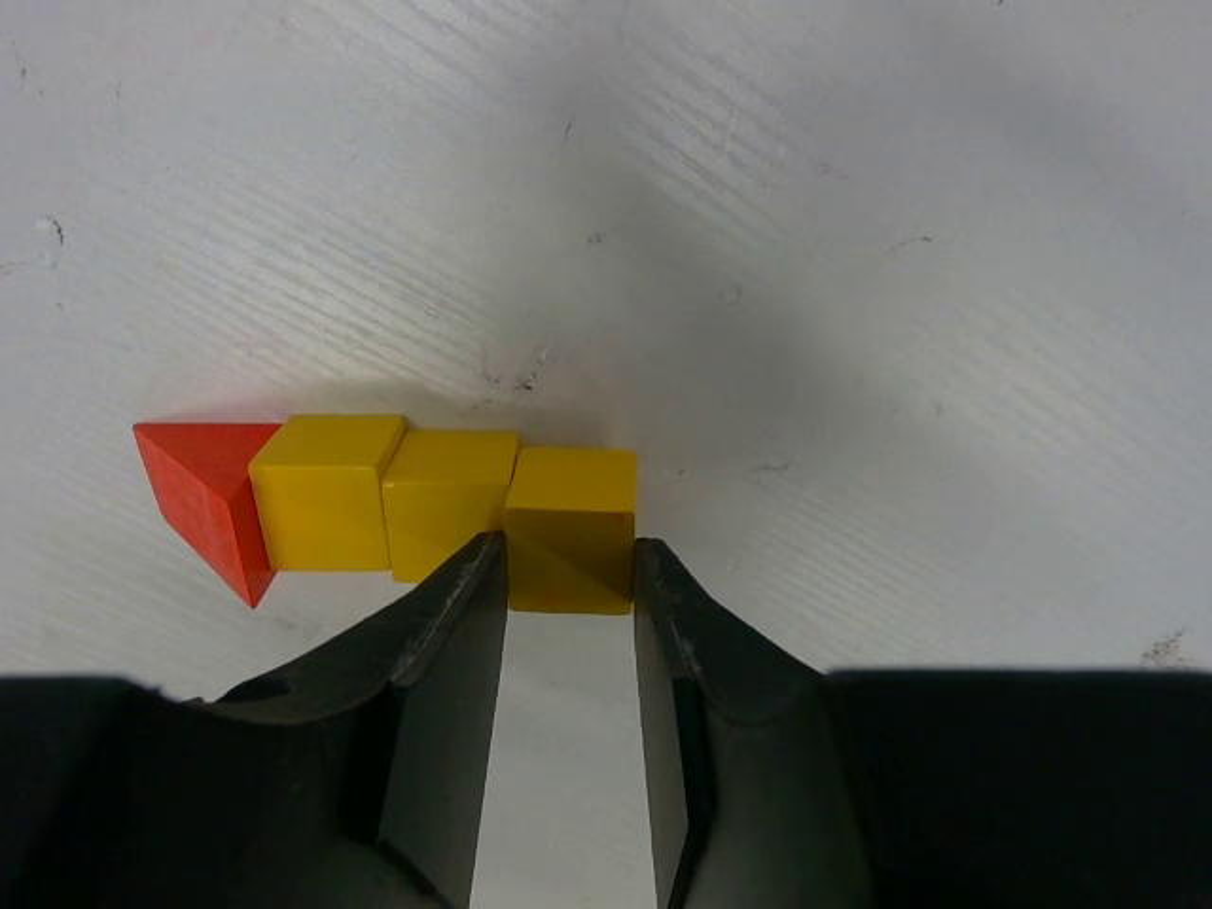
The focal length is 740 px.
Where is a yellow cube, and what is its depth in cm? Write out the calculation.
Pixel: (570, 506)
Opposite edges: (566, 612), (573, 450)
Span in the image = √((573 - 566)² + (612 - 450)²) = 162 px
Actual span ≈ 3.3 cm
Distance = focal length · actual span / span in the image = 740 · 3.3 / 162 = 15.1 cm
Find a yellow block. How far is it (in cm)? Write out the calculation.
Pixel: (317, 474)
Opposite edges: (327, 415), (327, 569)
Span in the image = 569 - 415 = 154 px
Actual span ≈ 3.2 cm
Distance = focal length · actual span / span in the image = 740 · 3.2 / 154 = 15.4 cm
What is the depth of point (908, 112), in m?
0.138
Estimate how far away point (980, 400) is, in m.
0.166
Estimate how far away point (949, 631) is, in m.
0.197
